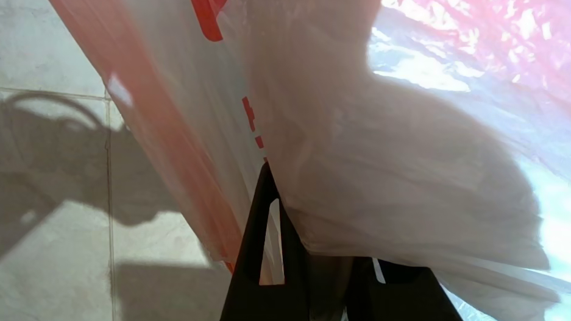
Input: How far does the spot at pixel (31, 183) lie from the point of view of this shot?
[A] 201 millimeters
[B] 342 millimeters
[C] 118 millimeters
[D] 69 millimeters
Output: [B]
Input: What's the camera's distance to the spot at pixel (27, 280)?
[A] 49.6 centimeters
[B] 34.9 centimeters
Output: [B]
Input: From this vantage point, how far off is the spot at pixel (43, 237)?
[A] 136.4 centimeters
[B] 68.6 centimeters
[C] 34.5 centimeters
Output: [C]
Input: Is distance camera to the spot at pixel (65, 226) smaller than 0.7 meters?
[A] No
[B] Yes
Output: [B]
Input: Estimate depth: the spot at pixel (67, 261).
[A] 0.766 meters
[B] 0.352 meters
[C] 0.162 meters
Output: [B]
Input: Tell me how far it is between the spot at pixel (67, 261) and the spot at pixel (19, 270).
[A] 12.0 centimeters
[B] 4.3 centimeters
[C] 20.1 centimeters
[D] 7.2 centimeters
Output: [B]
